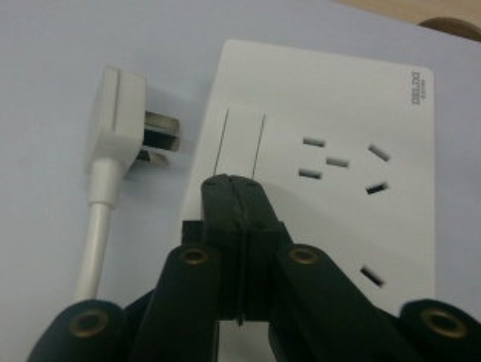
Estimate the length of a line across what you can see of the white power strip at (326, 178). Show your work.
True size ~ 8.6 cm
Edge pixels: (195, 159), (434, 194)
Apparent size = sqrt((434 - 195)**2 + (194 - 159)**2) = 242 px
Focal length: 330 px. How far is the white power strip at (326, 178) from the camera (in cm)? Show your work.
Depth = focal length * true size / apparent size = 330 * 8.6 / 242 = 11.7 cm
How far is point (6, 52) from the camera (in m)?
0.18
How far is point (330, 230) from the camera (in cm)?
11.2
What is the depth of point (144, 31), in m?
0.18
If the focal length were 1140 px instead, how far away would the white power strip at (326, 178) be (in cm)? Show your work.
Depth = focal length * true size / apparent size = 1140 * 8.6 / 242 = 40.5 cm
